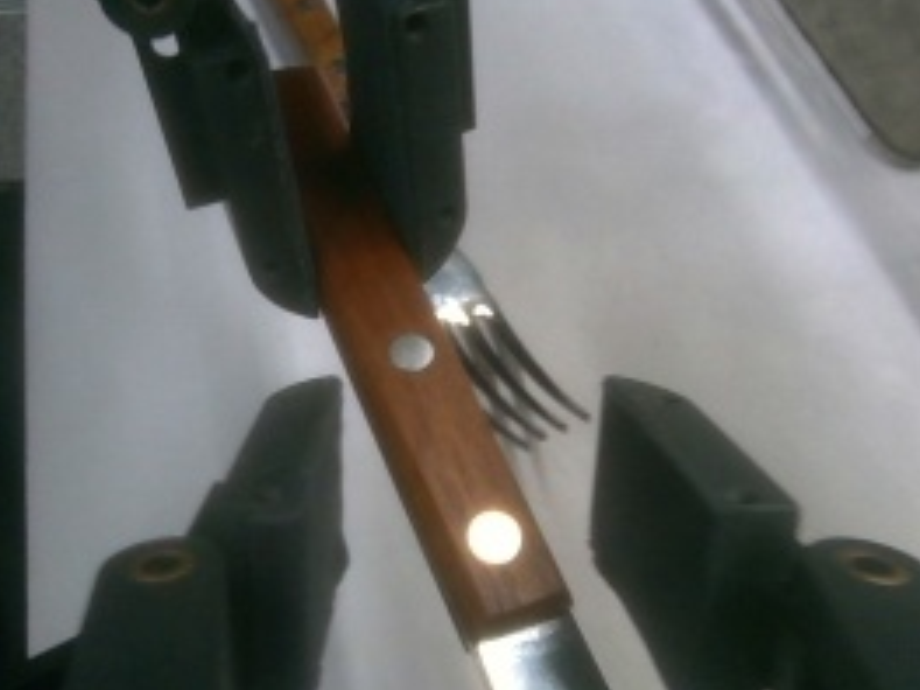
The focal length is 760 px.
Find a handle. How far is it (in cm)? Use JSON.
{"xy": [477, 530], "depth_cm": 8.9}
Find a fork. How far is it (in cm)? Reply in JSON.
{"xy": [498, 359], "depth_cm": 17.7}
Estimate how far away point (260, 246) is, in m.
0.103
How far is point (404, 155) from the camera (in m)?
0.103
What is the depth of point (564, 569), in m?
0.157
